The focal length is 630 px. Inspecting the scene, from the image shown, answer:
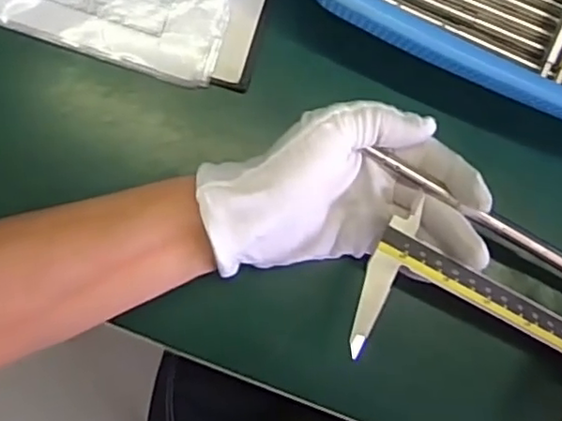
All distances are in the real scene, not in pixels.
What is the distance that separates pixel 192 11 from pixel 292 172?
5.01 inches

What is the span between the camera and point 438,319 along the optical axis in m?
0.358

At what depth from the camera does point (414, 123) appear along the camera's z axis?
29.7cm

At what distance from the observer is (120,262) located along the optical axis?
0.299 m

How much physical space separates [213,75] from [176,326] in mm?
138

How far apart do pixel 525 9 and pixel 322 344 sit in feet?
0.745

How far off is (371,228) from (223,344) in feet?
0.338

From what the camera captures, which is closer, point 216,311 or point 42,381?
point 216,311

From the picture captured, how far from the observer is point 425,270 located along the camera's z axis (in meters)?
0.309

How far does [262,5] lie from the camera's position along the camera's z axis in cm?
35.6

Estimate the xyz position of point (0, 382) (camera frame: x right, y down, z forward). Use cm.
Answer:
(-40.1, 24.4, 99.2)

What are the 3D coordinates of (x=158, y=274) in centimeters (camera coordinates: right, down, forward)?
(-5.6, 2.9, 30.6)

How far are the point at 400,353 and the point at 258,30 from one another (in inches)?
7.91

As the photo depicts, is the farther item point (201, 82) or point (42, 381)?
point (42, 381)

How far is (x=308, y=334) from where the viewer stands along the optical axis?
35.9 centimetres

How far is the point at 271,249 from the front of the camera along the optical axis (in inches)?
12.03

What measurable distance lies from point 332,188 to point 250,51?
10.7cm

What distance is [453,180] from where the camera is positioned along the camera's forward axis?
0.307 m

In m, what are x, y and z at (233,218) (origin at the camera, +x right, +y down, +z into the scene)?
(-0.020, 0.003, 0.287)

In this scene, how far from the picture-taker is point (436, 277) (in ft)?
1.017
